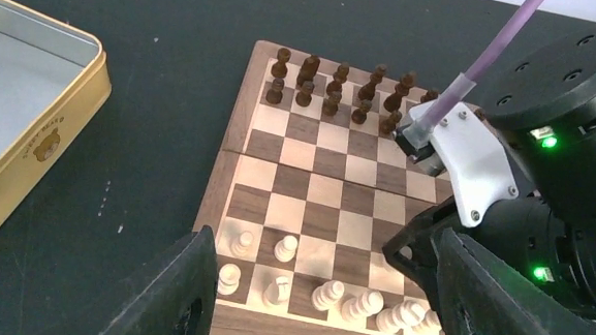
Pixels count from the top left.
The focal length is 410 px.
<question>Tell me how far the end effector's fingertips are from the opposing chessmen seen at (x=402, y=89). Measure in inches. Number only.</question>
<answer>12.9</answer>
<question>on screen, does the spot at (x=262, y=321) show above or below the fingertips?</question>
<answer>below</answer>
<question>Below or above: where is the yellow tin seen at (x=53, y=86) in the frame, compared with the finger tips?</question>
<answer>above</answer>
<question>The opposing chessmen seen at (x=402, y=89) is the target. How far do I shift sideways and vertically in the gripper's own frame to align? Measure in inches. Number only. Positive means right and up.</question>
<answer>2.8, -3.2</answer>
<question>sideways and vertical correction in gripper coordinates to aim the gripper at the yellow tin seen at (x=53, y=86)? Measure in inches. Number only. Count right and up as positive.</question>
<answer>-9.7, -2.3</answer>
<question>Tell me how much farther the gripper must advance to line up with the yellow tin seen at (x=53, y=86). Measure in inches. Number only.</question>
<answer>10.1</answer>
